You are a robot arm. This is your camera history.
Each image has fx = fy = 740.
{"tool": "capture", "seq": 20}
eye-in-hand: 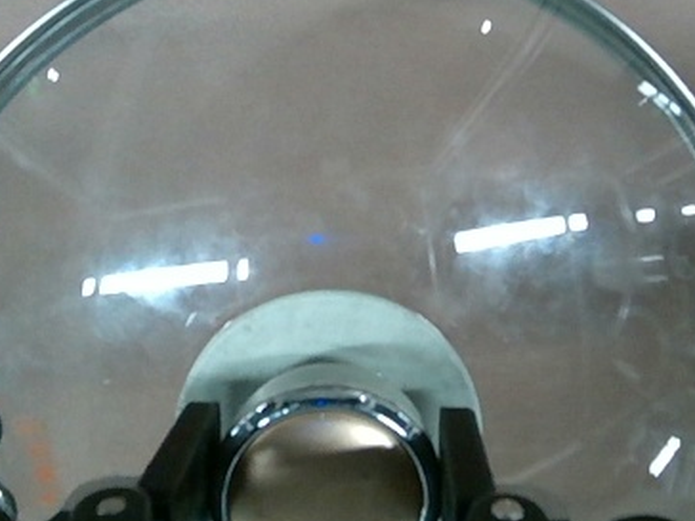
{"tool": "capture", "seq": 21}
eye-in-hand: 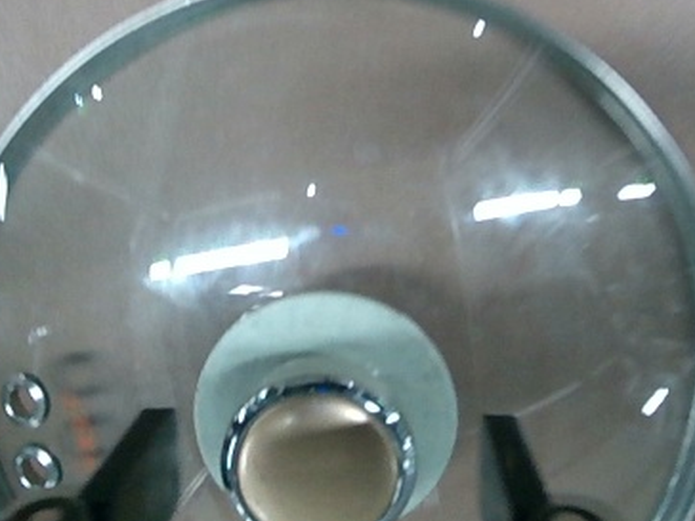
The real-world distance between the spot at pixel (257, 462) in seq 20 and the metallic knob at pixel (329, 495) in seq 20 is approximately 14 mm.
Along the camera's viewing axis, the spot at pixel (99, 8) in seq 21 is 214 mm out.
